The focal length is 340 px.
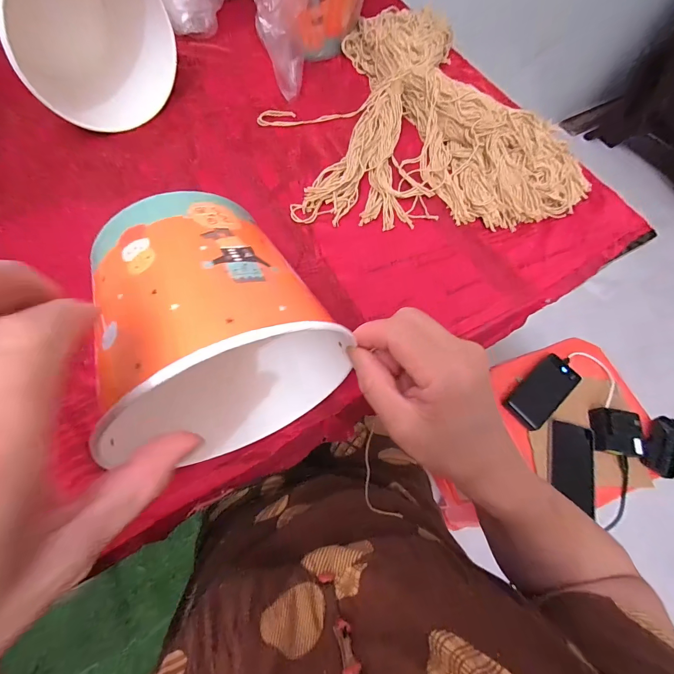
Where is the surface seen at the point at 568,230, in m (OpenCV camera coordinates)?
(0.266, -0.124, 0.407)

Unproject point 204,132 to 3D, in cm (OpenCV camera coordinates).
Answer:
(-16.6, -25.6, 42.1)

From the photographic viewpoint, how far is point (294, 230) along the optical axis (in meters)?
0.37

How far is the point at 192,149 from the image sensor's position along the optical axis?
411mm

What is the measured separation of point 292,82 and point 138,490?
0.51 meters

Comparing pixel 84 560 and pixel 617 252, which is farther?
pixel 617 252

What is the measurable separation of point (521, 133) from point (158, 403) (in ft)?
1.60

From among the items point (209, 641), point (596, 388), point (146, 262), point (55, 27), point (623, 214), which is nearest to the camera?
point (146, 262)

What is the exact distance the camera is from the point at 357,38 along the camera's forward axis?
502 mm

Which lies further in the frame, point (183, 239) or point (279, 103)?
point (279, 103)

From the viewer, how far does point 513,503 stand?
0.23 metres

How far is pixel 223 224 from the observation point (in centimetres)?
21.5

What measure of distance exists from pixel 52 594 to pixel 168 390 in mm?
171

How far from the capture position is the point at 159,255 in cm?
19.0

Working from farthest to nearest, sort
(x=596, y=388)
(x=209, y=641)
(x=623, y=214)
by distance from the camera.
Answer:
(x=596, y=388)
(x=623, y=214)
(x=209, y=641)

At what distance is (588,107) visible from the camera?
1626 mm

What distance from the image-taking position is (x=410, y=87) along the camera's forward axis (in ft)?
1.46

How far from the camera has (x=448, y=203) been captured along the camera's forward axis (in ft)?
1.34

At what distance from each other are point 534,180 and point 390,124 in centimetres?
18.8

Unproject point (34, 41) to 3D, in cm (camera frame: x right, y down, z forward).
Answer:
(-30.1, -29.3, 32.6)

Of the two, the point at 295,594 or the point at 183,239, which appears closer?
the point at 183,239

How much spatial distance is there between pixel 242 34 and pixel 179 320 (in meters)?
0.56

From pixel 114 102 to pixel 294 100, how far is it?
0.729 feet
